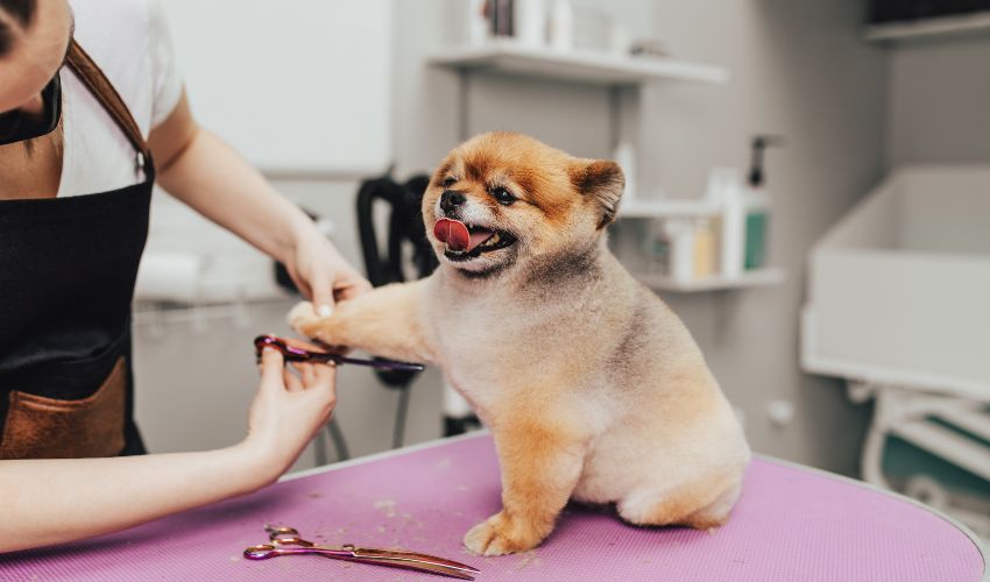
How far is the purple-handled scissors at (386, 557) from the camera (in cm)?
73.6
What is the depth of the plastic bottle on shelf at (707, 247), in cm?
225.2
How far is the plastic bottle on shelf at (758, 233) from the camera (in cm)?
239.8
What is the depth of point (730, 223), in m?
2.297
